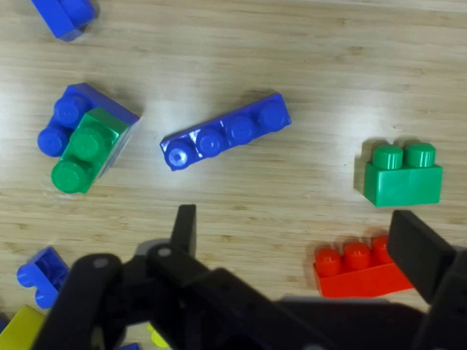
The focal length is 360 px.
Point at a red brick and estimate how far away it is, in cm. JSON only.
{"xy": [358, 281], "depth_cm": 40.7}
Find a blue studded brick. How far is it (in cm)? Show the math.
Location: (226, 129)
Opposite edges: (164, 157), (287, 107)
Size in the image = √((287 - 164)² + (157 - 107)²) = 133 px
Physical size ≈ 12.3 cm
Depth = focal length × physical size / size in the image = 360 × 12.3 / 133 = 33.3 cm
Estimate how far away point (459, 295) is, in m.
0.091
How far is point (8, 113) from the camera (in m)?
0.358
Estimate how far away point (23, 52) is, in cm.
34.0
